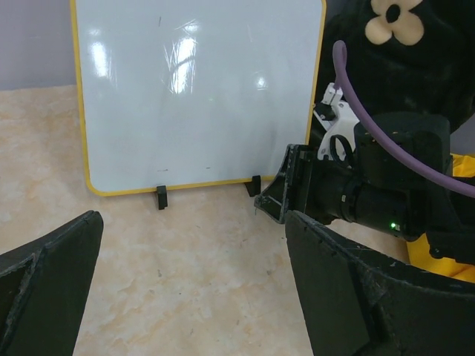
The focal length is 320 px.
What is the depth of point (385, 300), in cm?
7.2
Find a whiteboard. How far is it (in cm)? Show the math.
Pixel: (197, 70)
Edges: (79, 97), (312, 97)
Span in the image = 312 − 79 = 233 px
True span ≈ 34.0 cm
Distance from the camera = focal length × true span ÷ span in the image = 320 × 34.0 ÷ 233 = 46.7 cm
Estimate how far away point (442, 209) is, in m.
0.267
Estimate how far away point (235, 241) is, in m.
0.471
